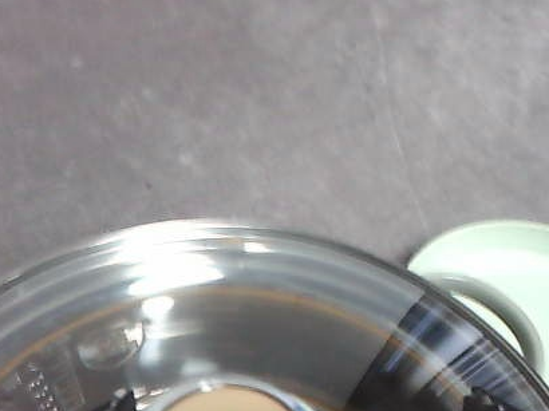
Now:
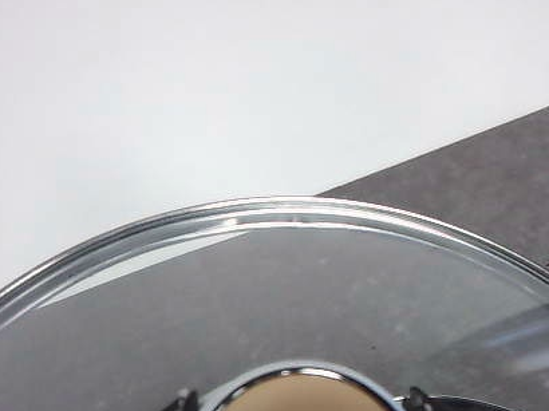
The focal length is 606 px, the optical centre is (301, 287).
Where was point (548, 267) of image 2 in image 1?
[368, 92]
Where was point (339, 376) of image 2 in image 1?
moved
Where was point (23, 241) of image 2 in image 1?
out of view
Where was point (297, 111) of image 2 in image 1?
out of view
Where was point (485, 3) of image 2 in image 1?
out of view
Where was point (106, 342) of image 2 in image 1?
out of view
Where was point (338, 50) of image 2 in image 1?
out of view
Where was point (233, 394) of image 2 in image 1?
moved
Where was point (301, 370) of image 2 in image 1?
moved
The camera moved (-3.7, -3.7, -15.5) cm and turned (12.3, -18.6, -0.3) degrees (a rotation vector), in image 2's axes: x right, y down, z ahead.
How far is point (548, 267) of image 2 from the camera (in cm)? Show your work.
Match in image 1: (368, 92)
Lens distortion: small
Corrected for the turn = (368, 92) rotated by (-12.3, 18.6, 0.3) degrees = (575, 219)
Parallax in y = 219 - 267 = -48 px
Pixels from centre = 219 - 287 = -68 px
Depth = (focal length * move down - pixels from centre * move ahead) / parallax = (606 * (-3.7) - (-68) * (-15.5)) / (-48) = (-2242.2 - 1054) / (-48) = -3296.2 / (-48) = 68.7 cm
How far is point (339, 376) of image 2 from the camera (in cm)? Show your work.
Match in image 1: it moved, so can't triangulate
Estimated depth ≈ 11.2 cm
